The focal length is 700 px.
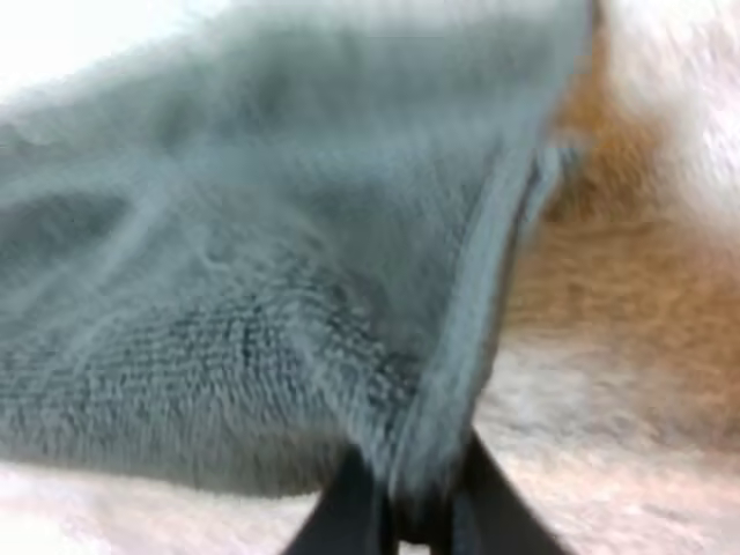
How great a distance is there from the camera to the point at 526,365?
20.2 cm

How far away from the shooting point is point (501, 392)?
0.206 metres

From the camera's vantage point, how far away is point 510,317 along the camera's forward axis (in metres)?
0.202

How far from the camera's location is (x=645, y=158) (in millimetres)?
185

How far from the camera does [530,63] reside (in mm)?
197

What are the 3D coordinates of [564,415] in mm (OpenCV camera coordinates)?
(52, 36, 198)

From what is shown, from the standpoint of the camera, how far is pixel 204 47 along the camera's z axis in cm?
24.6

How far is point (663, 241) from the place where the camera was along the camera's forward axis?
0.184 meters

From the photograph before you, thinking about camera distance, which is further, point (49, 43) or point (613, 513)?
point (49, 43)

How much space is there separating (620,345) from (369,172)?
0.289 ft

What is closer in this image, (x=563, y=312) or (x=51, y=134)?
(x=563, y=312)

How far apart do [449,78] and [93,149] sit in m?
0.145

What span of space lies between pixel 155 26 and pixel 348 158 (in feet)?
0.322

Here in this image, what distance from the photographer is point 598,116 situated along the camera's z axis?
0.190 meters

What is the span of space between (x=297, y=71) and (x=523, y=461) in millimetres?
141

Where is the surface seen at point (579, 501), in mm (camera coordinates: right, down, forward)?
(56, 59, 199)

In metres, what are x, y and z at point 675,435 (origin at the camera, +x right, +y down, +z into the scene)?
(0.078, 0.038, 0.186)

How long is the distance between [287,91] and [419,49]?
0.156 ft

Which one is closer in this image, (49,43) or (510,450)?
(510,450)

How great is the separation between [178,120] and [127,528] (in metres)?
0.162

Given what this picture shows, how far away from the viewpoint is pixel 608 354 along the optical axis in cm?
19.2
